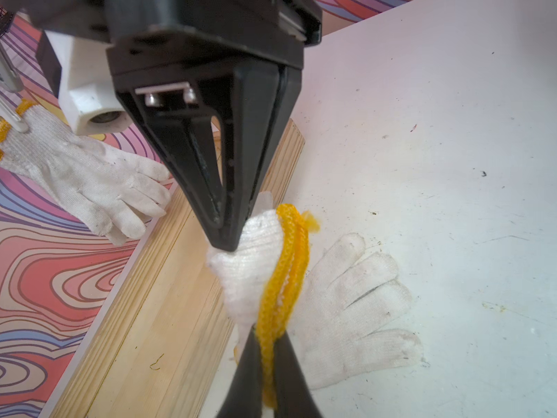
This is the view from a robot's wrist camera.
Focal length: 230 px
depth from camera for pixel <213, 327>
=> Its depth is about 0.287 metres.
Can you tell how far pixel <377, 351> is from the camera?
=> Around 0.226 metres.
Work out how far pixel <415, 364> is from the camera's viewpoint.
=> 0.210 metres, roughly.
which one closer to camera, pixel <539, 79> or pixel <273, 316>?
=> Pixel <273, 316> is closest.
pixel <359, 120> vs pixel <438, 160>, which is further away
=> Pixel <359, 120> is the more distant one.
